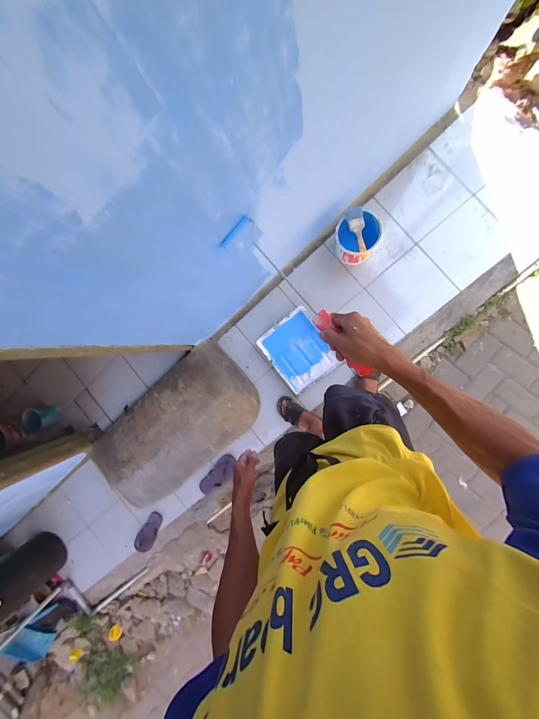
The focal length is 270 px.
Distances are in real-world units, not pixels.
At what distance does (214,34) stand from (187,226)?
0.325 m

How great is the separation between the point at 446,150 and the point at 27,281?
1.625 meters

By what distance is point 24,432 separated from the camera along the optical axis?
5.299 feet

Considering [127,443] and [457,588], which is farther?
[127,443]

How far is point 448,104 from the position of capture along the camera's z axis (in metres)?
1.134

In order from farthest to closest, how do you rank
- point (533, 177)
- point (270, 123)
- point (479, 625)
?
point (533, 177) > point (270, 123) > point (479, 625)

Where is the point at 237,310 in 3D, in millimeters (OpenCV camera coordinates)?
(-160, -245, 1357)

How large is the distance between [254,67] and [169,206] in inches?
10.48

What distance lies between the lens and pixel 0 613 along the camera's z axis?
137.2 centimetres

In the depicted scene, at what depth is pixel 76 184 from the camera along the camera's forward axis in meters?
0.400

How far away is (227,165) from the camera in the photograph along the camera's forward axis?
1.870ft

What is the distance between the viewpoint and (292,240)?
1224 millimetres

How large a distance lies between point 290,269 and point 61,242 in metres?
1.023

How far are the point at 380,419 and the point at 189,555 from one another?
65.29 inches

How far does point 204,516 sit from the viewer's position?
1524 millimetres

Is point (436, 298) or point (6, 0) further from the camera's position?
point (436, 298)

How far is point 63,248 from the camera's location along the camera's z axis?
46.8cm

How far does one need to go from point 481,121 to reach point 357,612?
1.805 m

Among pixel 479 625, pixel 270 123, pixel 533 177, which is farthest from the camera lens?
pixel 533 177

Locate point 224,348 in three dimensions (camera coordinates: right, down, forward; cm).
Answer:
(-23.4, -5.7, 142.6)

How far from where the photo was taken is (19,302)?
0.502m

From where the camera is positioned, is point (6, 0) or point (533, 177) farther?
point (533, 177)

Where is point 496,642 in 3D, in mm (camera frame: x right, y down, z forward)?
(115, 144, 139)
